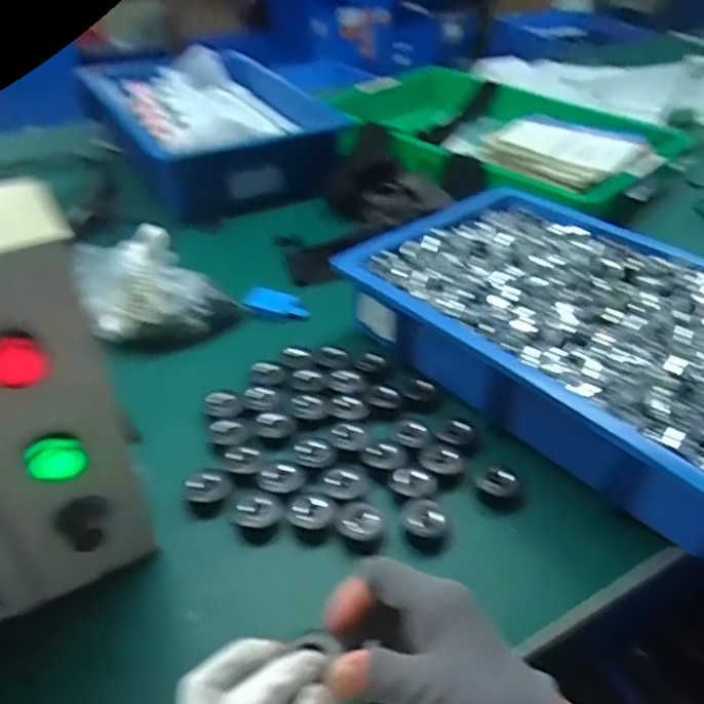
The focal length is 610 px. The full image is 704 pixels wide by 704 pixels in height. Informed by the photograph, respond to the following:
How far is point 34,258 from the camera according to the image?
30.7 cm

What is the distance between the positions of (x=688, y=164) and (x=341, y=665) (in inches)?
40.54

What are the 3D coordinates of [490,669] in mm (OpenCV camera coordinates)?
(74, 171, 328)

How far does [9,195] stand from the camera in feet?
1.123

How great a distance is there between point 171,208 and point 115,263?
0.854 ft

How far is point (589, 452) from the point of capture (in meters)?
0.502

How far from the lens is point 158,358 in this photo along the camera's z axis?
684mm

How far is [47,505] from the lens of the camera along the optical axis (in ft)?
1.293

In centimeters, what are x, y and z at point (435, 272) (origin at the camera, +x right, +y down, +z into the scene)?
(8.9, -8.5, 65.1)

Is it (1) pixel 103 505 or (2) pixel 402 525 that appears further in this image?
(2) pixel 402 525

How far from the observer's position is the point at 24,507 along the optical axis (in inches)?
15.18

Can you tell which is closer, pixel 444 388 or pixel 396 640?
pixel 396 640

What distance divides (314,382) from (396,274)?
0.148 meters

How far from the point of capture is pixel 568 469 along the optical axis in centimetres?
54.0

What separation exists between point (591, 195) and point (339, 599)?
698 mm

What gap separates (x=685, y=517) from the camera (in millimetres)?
453

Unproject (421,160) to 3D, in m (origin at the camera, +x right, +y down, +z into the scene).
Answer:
(0.105, -0.291, 0.926)

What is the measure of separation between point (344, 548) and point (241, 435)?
0.145 m

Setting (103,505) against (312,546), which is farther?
(312,546)

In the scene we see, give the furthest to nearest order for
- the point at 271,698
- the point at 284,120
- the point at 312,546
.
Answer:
the point at 284,120
the point at 312,546
the point at 271,698

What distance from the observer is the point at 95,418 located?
372 millimetres

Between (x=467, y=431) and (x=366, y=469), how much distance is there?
10.2cm

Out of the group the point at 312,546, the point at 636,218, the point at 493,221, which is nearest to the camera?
the point at 312,546
